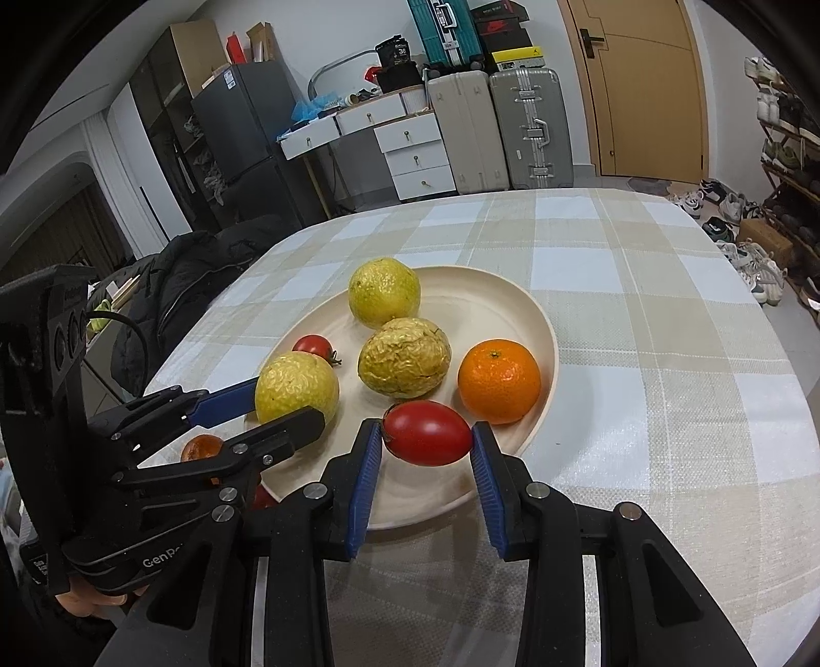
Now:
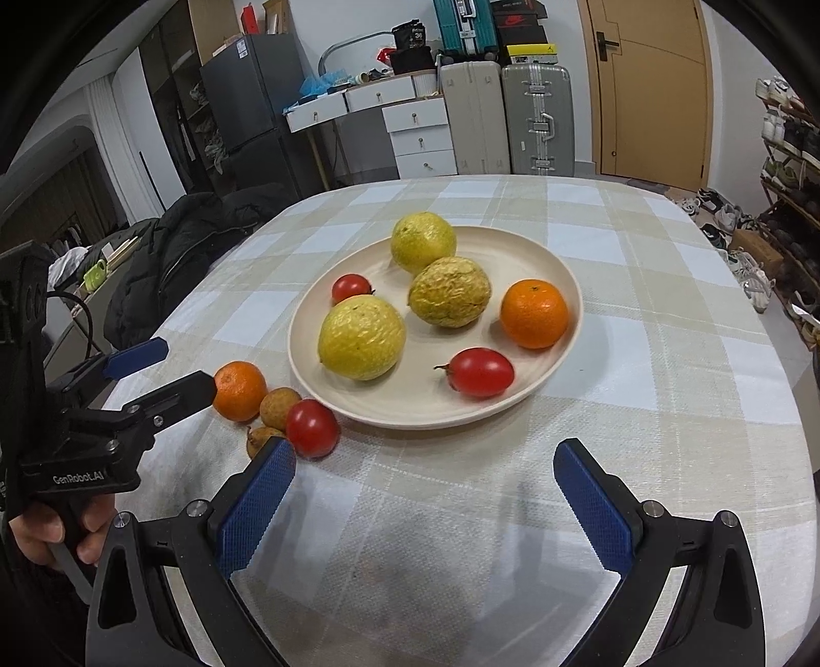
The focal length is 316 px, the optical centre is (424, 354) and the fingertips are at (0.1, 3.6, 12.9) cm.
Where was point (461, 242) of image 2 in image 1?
[433, 285]
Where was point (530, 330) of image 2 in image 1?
[488, 407]
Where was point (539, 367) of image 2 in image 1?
[505, 447]
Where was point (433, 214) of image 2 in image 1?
[391, 259]
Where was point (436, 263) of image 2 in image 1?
[384, 329]
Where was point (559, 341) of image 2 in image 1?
[530, 412]
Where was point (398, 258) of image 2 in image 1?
[357, 314]
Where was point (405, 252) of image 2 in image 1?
[361, 309]
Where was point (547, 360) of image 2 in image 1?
[514, 437]
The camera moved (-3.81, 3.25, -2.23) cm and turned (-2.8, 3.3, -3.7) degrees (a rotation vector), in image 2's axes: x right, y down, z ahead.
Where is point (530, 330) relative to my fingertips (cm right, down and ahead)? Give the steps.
Match in image 1: (488, 407)
Lens distortion: small
With the camera's turn undone = (488, 407) rotated by (2.8, -3.3, 3.7) degrees = (466, 394)
Parallax in x = 466 - 530 = -64 px
Pixels from centre = 466 - 424 = 42 px
Depth = (focal length * move right - pixels from centre * move ahead) / parallax = (316 * (-3.81) - 42 * (-2.23)) / (-64) = (-1203.96 - (-93.66)) / (-64) = -1110.3 / (-64) = 17.3 cm
Right of the camera ≈ 6.0 cm
Down from the camera ≈ -1.4 cm
From the fingertips = (right, down, depth) - fingertips = (6.0, -1.4, 17.3) - (0.1, 3.6, 12.9) = (5.9, -5.0, 4.4) cm
Between the fingers? no
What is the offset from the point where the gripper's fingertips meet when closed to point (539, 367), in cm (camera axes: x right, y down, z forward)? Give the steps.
Match in image 1: (505, 447)
Lens distortion: small
With the camera's turn undone = (505, 447) rotated by (2.8, -3.3, 3.7) degrees = (479, 434)
Parallax in y = 434 - 367 = 67 px
Pixels from centre = 434 - 354 = 80 px
Depth = (focal length * move down - pixels from centre * move ahead) / parallax = (316 * 3.25 - 80 * (-2.23)) / 67 = (1027 - (-178.4)) / 67 = 1205.4 / 67 = 18.0 cm
Right of the camera ≈ 6.9 cm
Down from the camera ≈ 0.8 cm
From the fingertips = (right, down, depth) - fingertips = (6.9, 0.8, 18.0) - (0.1, 3.6, 12.9) = (6.8, -2.8, 5.1) cm
Between the fingers? no
